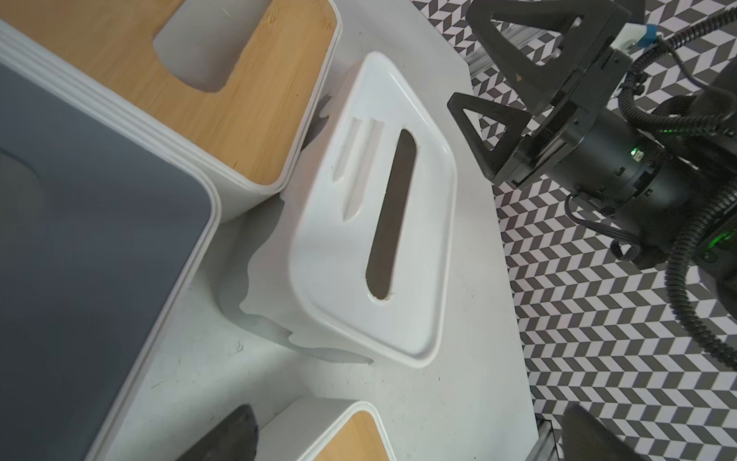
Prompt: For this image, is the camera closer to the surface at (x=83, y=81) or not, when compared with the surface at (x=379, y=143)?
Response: Yes

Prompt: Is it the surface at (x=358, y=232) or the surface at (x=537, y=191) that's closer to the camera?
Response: The surface at (x=358, y=232)

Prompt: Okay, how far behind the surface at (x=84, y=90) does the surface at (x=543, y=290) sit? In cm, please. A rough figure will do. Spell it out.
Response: Forty-nine centimetres

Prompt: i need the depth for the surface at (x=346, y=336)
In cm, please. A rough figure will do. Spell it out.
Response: Sixteen centimetres

